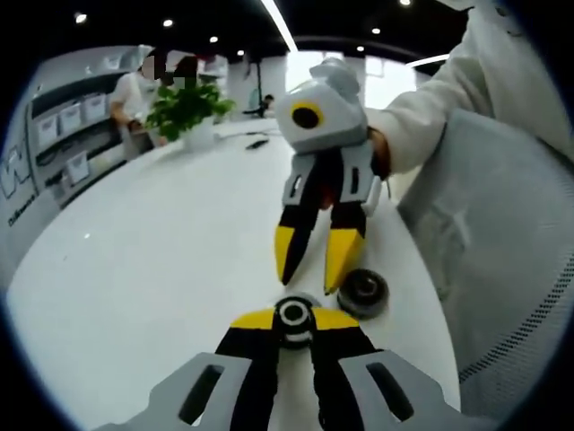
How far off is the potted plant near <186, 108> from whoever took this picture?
53.3 cm
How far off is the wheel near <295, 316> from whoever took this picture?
11.8 cm
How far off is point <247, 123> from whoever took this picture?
131.8 cm
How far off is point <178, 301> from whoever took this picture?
14.4 cm
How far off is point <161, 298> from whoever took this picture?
14.4 cm
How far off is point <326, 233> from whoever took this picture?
22.4 cm
